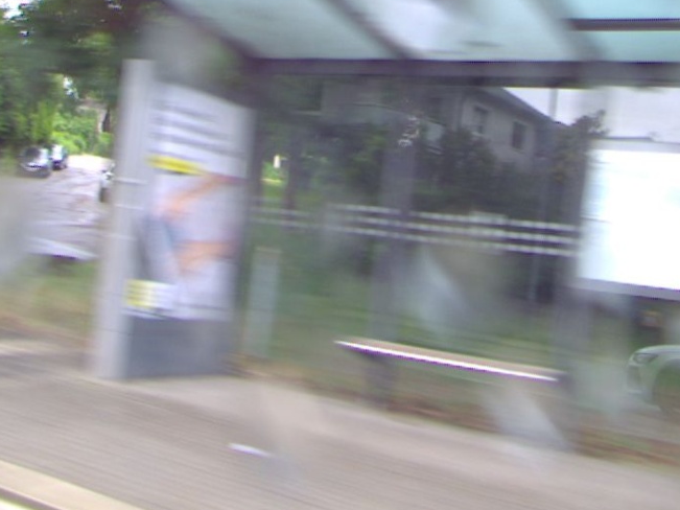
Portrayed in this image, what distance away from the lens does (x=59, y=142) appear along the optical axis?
248 ft

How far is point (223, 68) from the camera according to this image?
8.34 meters

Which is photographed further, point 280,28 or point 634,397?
point 634,397

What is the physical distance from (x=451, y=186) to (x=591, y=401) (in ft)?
22.8

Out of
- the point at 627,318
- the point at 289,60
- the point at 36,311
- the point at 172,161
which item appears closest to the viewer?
the point at 172,161

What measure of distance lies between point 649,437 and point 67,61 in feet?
20.7

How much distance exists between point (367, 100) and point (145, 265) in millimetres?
10007

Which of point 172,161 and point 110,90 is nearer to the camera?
point 172,161

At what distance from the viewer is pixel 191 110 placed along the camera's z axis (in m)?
7.98

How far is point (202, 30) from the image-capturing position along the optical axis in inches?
319

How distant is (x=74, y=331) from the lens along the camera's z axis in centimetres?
1039

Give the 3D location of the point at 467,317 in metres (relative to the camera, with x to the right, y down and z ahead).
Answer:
(1.71, 0.79, 13.85)

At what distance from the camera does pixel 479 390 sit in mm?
9415

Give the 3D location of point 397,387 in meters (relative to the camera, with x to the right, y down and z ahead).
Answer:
(0.51, 1.11, 9.13)

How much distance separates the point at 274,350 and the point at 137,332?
1828 mm

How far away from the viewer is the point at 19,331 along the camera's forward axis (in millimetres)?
9954

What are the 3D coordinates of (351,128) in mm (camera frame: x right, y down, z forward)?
(202, -2085, 17504)

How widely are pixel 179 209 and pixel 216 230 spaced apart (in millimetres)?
554

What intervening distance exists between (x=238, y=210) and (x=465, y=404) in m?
2.44

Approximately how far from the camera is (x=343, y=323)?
489 inches

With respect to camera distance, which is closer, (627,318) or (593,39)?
(593,39)

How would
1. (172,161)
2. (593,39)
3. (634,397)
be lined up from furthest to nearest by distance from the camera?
(634,397) → (172,161) → (593,39)

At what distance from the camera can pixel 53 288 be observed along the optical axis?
12336 millimetres
